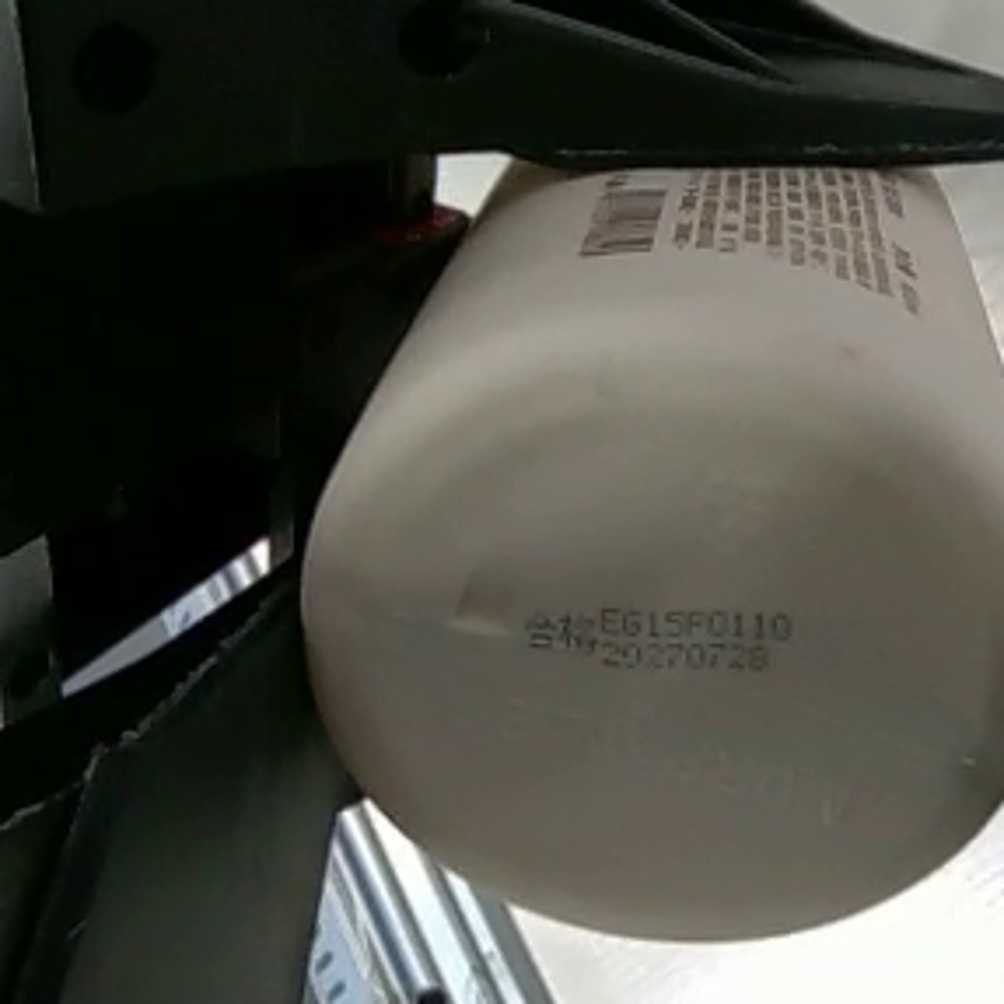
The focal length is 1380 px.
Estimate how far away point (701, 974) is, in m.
0.366
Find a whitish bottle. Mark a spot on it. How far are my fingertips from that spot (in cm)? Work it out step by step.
Where the fingertips would meet: at (676, 585), depth: about 14.9 cm
Whitish bottle: at (680, 603), depth: about 10.9 cm
Forward = object depth - fingertip depth = 10.9 - 14.9 = -4.0 cm
Right of the fingertips: about 0.1 cm
Down from the fingertips: about -0.4 cm
Straight-line distance = sqrt(forward^2 + right^2 + down^2) = sqrt((-4.0)^2 + 0.1^2 + (-0.4)^2) = 4.0 cm
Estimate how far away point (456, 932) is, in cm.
44.7
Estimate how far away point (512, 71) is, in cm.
13.6
